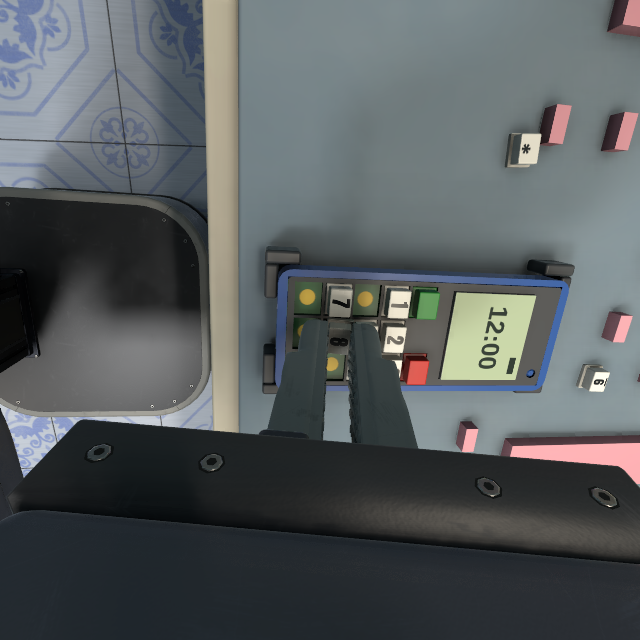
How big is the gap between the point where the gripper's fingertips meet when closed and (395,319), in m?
0.03

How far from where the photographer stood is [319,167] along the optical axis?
16.8 cm

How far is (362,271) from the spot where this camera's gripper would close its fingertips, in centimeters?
3.3

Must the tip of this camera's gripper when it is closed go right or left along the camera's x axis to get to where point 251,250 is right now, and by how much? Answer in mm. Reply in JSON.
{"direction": "left", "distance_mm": 40}

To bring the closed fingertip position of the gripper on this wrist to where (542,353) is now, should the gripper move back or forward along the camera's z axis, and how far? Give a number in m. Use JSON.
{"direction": "forward", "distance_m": 0.024}

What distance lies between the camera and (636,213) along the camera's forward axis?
0.637 ft

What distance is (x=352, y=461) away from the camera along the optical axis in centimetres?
7.1

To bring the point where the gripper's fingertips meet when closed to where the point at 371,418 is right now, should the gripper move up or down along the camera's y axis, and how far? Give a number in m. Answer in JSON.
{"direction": "down", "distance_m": 0.018}

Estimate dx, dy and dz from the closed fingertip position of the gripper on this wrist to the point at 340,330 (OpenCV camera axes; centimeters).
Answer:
(0.1, -0.5, -0.5)

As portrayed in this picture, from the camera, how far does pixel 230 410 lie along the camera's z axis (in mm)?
209

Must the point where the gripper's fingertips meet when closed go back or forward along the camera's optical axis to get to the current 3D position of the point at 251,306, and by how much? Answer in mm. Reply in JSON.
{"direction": "forward", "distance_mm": 21}

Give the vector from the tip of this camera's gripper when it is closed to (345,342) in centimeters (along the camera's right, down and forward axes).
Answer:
(0.3, 0.0, -0.3)

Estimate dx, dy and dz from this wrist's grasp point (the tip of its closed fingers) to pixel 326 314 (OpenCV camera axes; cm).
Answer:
(-0.5, -1.2, 0.4)

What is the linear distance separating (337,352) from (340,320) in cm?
1.4

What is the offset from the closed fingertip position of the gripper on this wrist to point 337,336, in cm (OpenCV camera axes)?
(-0.1, -0.3, -0.4)

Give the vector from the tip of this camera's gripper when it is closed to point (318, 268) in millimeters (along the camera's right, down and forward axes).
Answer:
(-9, -32, 1)

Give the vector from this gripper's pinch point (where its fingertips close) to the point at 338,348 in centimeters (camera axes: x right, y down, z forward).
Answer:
(0.0, 0.3, -0.2)

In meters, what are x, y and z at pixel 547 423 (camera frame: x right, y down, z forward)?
(0.140, 0.064, 0.230)
